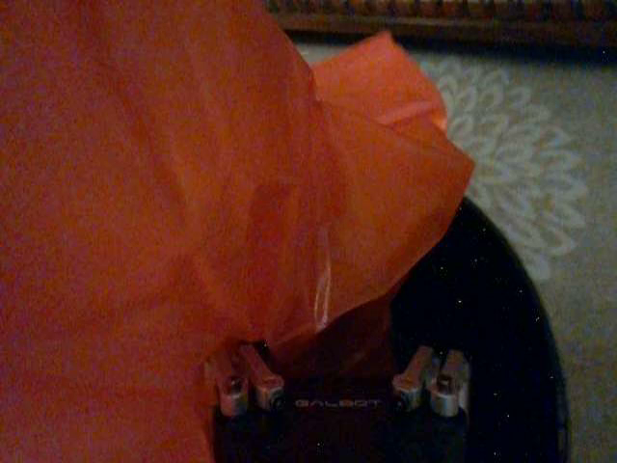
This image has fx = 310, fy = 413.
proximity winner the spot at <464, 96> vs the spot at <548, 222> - The spot at <548, 222>.
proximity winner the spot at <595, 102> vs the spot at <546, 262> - The spot at <546, 262>.
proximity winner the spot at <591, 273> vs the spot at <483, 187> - The spot at <591, 273>.
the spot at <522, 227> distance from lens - 47.3 cm.
